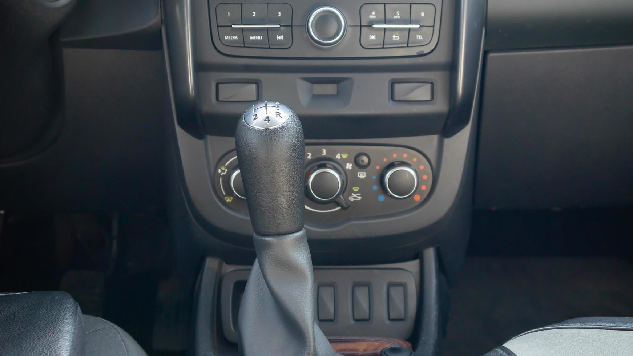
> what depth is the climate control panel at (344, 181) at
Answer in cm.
Approximately 81.0 cm.
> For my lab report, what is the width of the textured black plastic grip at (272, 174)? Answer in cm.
4.4 cm
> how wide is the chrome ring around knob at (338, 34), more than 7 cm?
no
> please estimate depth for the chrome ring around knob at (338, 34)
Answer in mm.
I'd estimate 764 mm.
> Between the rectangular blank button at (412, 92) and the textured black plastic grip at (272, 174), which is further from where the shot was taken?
That's the rectangular blank button.
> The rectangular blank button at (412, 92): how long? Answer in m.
It's about 0.037 m long.
